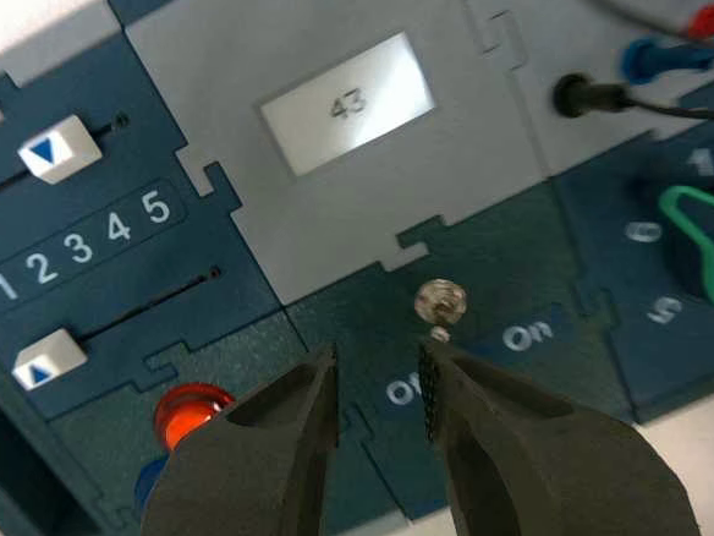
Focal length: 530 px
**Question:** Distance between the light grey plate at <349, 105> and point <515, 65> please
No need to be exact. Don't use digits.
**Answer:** Five centimetres

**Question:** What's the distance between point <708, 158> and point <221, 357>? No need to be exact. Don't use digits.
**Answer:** Eighteen centimetres

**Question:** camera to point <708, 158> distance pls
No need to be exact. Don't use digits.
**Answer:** Eighteen centimetres

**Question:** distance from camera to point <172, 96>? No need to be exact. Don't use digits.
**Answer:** Sixteen centimetres

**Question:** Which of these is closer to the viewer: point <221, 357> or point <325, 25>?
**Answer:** Point <325, 25>

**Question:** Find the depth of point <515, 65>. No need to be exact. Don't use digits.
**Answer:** Sixteen centimetres

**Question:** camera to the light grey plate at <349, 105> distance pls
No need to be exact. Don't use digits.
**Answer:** Sixteen centimetres

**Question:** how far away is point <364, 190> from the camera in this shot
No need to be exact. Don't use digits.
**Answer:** Seventeen centimetres

